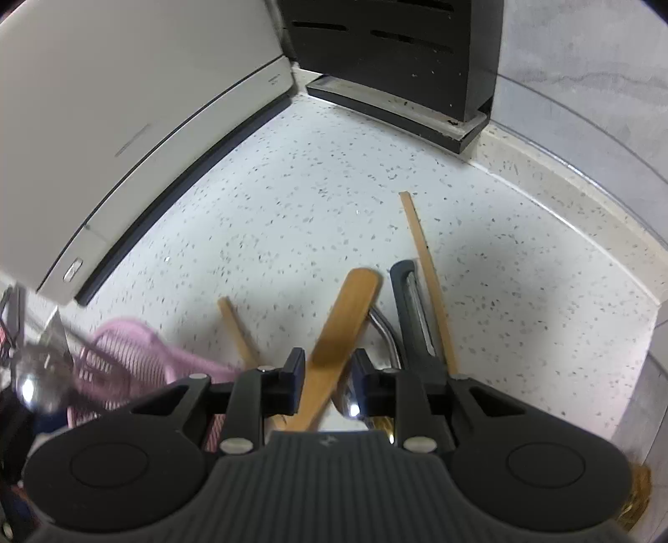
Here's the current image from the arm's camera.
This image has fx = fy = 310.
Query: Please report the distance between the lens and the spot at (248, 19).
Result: 217 millimeters
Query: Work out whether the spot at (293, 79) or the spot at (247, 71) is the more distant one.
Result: The spot at (293, 79)
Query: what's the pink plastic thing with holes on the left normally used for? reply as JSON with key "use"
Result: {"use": "draining or straining food"}
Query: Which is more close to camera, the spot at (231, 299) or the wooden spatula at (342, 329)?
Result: The wooden spatula at (342, 329)
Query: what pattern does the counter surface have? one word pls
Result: speckled
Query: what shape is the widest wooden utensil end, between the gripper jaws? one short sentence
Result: It's long and flat with a rounded top end.
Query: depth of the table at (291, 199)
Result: 260 millimeters
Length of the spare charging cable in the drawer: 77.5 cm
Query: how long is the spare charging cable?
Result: 77.5 cm
